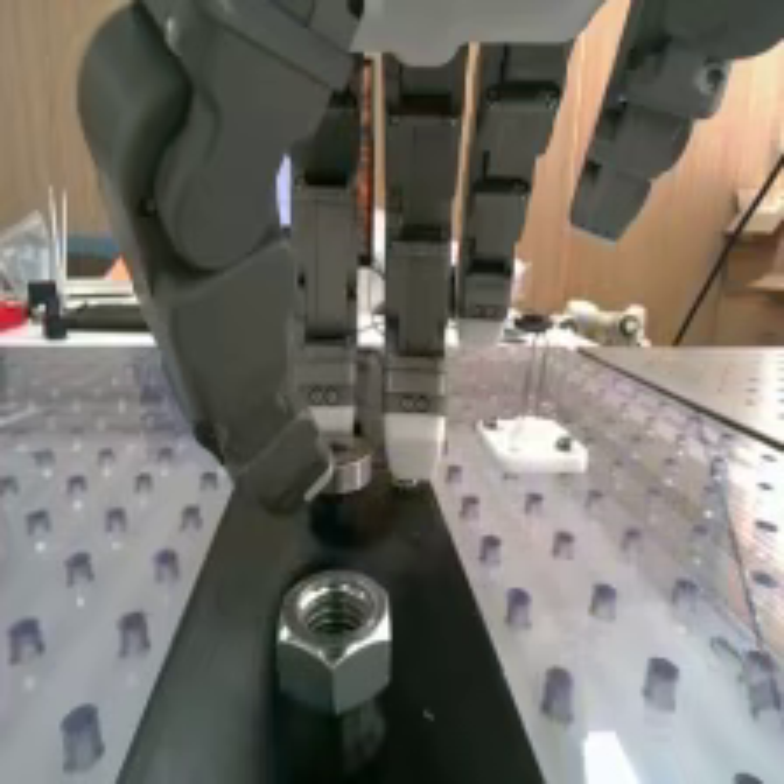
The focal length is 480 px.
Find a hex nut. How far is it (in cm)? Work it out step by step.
Pixel: (337, 656)
Endpoints: (278, 642), (390, 642)
Apparent size = 390 - 278 = 112 px
Actual size ~ 1.8 cm
Distance from the camera = focal length * actual size / apparent size = 480 * 1.8 / 112 = 7.7 cm
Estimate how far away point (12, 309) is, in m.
0.829
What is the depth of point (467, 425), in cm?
24.4
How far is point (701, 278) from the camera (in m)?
2.888
